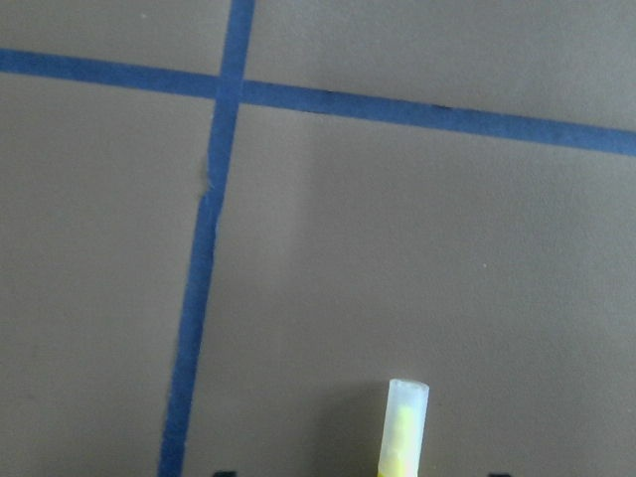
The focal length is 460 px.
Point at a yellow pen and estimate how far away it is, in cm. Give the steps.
Location: (407, 399)
Edges: (383, 427), (423, 432)
Apparent size = √((423 - 383)² + (432 - 427)²) = 40 px
Actual size ≈ 1.6 cm
Distance = focal length × actual size / apparent size = 460 × 1.6 / 40 = 18.4 cm
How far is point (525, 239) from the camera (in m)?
0.191
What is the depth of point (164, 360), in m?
0.192
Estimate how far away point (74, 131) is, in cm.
19.5
